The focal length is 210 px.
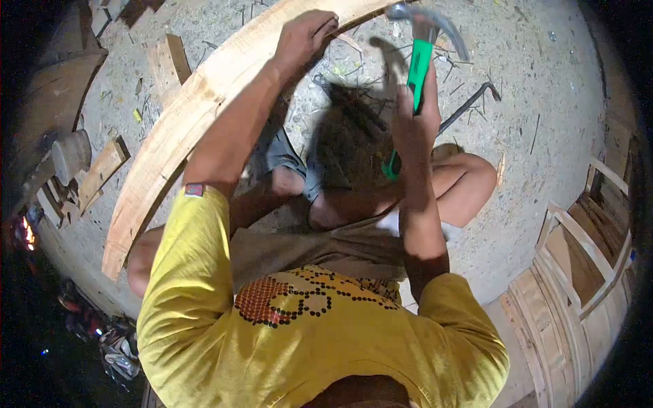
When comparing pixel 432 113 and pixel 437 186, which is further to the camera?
pixel 437 186

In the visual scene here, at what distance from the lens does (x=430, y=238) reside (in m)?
0.334

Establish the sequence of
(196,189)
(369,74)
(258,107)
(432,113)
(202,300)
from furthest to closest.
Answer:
(369,74) > (258,107) > (432,113) > (196,189) > (202,300)

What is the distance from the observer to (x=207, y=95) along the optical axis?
0.358m

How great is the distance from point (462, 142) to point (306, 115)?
0.490 meters

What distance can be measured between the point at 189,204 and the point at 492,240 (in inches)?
46.31

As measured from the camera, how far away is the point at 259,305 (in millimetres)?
217

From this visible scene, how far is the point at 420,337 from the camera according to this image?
19.1 cm

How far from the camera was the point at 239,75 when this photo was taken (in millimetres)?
348

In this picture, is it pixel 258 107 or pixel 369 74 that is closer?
pixel 258 107

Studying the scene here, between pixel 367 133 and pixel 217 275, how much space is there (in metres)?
0.464

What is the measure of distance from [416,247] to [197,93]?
55.1cm

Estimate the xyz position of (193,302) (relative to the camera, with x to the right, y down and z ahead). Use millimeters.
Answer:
(-129, 99, 154)

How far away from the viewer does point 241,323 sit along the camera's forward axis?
0.174 metres

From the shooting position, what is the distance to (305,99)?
0.475m

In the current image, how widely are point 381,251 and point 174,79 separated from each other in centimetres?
64.6

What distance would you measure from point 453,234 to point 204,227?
0.875 metres

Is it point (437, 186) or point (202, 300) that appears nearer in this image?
point (202, 300)

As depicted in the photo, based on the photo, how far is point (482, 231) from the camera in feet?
2.455

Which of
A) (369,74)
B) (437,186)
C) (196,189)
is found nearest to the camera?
(196,189)

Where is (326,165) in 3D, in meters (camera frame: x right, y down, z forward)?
(-0.001, -0.082, 0.490)

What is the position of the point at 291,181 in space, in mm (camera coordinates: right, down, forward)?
(-84, -45, 489)

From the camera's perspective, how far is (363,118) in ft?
1.646
